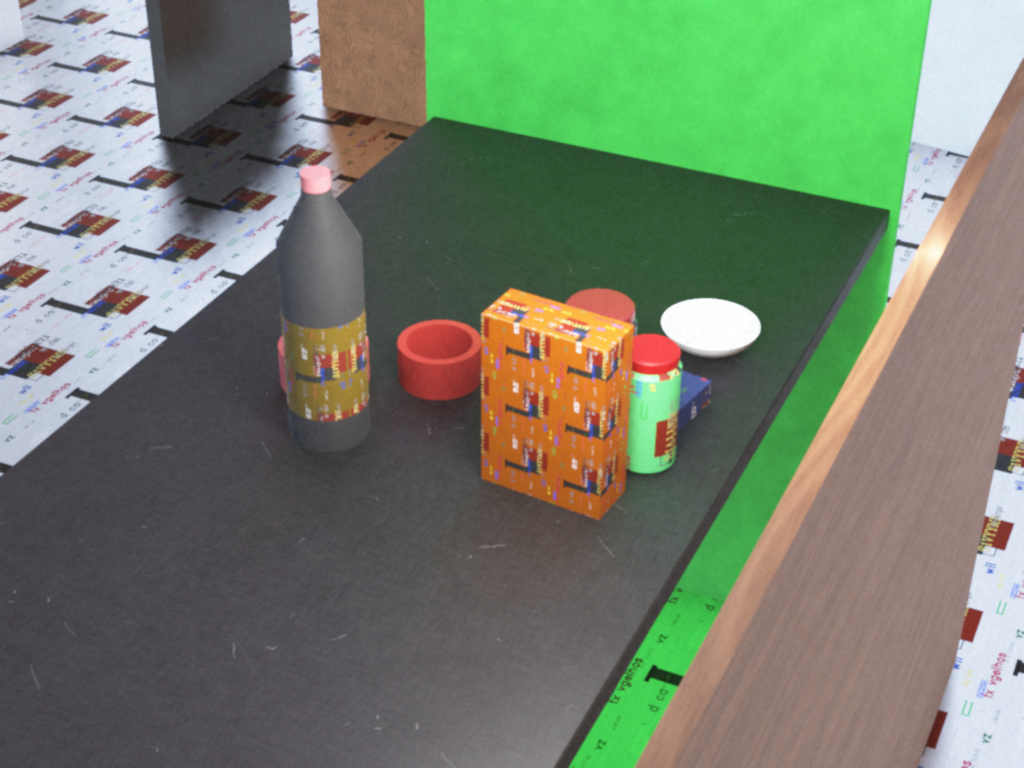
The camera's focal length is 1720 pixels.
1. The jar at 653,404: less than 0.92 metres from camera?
No
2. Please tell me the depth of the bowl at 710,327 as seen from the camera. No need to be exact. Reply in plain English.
Along the camera's viewing axis, the bowl at 710,327 is 2.1 metres out.
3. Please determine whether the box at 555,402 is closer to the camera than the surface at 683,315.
Yes
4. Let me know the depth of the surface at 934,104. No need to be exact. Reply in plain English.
The camera is separated from the surface at 934,104 by 4.2 metres.
